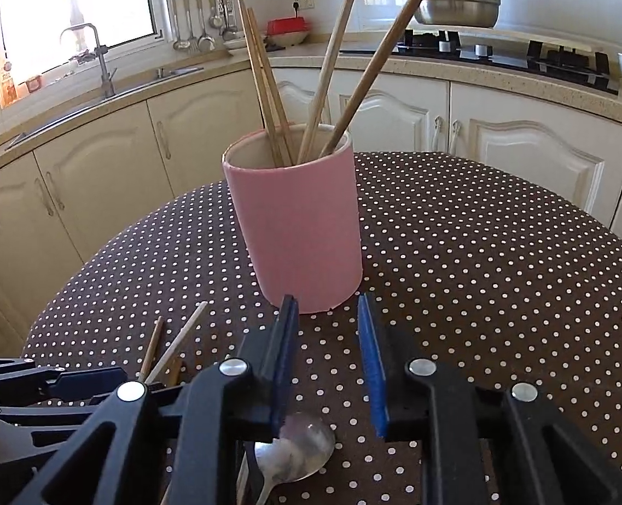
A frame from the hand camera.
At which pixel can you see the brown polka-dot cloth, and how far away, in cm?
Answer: (x=516, y=276), 22.4cm
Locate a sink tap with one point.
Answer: (x=92, y=54)
